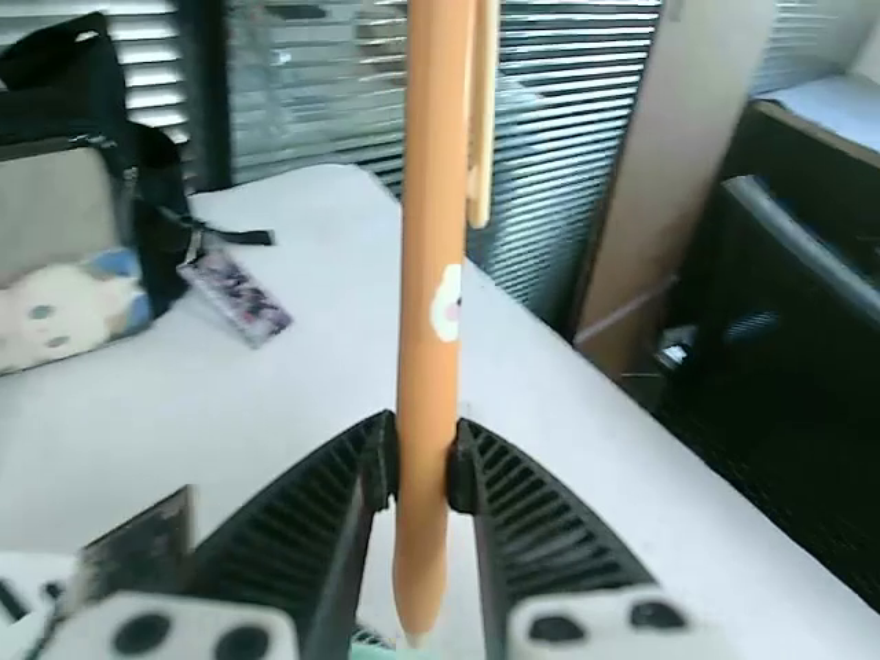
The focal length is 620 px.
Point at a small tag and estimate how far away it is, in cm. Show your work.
Location: (235, 294)
Opposite edges: (197, 257), (276, 335)
Span in the image = sqrt((276 - 197)^2 + (335 - 257)^2) = 111 px
Actual span: about 9.7 cm
Distance = focal length * actual span / span in the image = 620 * 9.7 / 111 = 54.2 cm
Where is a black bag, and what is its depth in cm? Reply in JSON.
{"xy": [96, 151], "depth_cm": 41.6}
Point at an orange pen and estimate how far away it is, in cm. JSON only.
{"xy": [433, 275], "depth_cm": 12.1}
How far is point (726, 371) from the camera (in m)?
0.678
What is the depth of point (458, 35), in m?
0.111
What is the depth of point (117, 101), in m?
0.459
